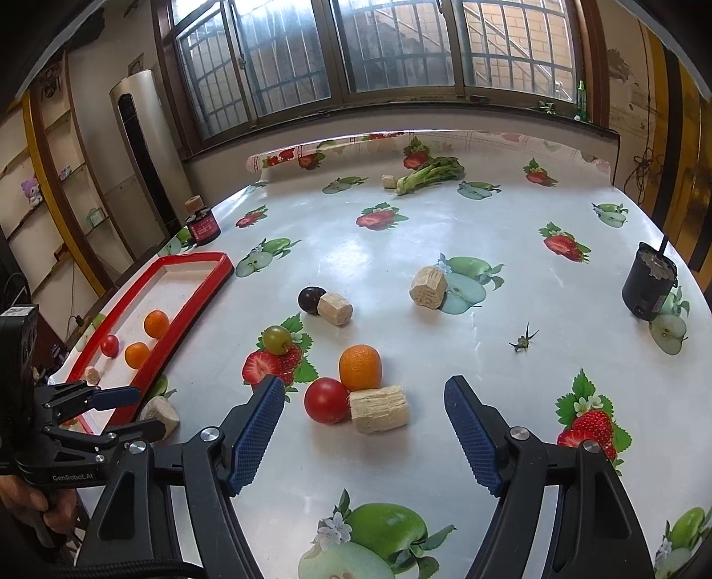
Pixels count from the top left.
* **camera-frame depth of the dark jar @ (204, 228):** 43 centimetres.
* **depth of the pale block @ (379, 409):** 16 centimetres.
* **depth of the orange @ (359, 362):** 18 centimetres.
